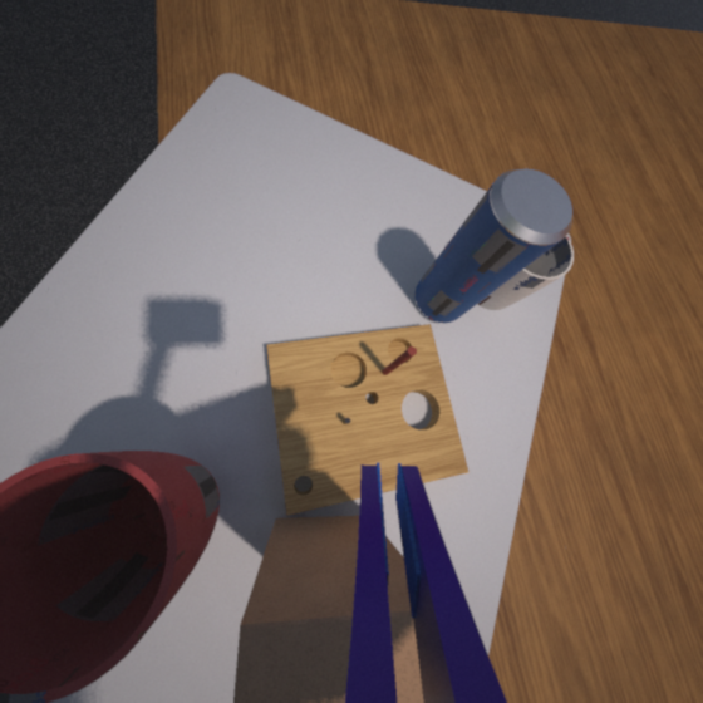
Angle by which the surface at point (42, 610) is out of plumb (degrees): 2
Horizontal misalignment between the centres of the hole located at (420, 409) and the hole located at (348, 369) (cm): 6.9
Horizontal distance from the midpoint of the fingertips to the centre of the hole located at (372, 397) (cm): 5.2
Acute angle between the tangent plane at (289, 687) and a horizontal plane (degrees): 0
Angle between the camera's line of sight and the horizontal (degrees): 72
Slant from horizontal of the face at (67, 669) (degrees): 90
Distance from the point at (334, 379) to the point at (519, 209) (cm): 17.5
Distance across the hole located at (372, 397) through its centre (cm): 1.1
